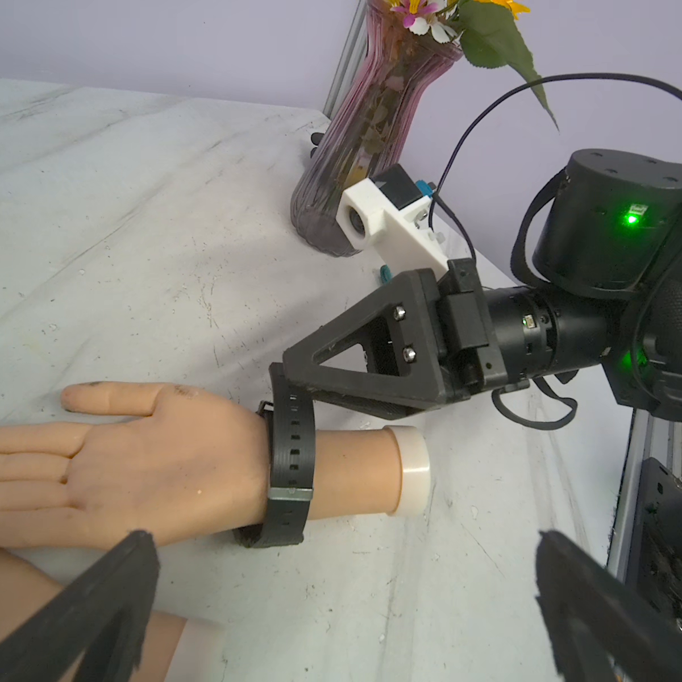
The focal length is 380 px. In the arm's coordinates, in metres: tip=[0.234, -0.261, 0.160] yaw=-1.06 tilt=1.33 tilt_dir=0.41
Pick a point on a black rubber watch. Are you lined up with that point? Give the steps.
Black rubber watch: at (288, 413)
Going straight down, the gripper lands at: (230, 666)
Gap right in the image ≈ -0.008 m (measured parallel to the ground, though from here the point appears right of the landing spot)
Gap up in the image ≈ 0.082 m
Image right, in the arm's axes = (cos(yaw), sin(yaw)) = (cos(-1.06), sin(-1.06)) = (0.489, -0.872)
Image up, in the arm's axes = (-sin(yaw), cos(yaw)) = (0.872, 0.489)
Move = gap right × image right + gap up × image up = -0.008 × (0.489, -0.872) + 0.082 × (0.872, 0.489) = (0.068, 0.047) m
Target = tip + move = (0.234, -0.261) + (0.068, 0.047) = (0.302, -0.214) m
Distance to move = √(0.068² + 0.047²) = 0.083 m
Lined up (within 0.02 m)? 0.083 ≥ 0.02, so no
